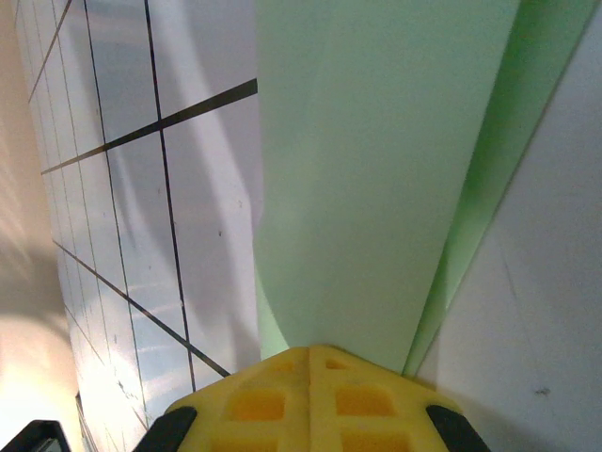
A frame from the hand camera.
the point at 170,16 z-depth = 0.134 metres
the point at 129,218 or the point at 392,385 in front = the point at 392,385
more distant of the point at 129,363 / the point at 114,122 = the point at 129,363
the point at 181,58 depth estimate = 0.132 metres
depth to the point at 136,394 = 0.276 metres
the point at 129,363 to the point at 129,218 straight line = 0.129 metres
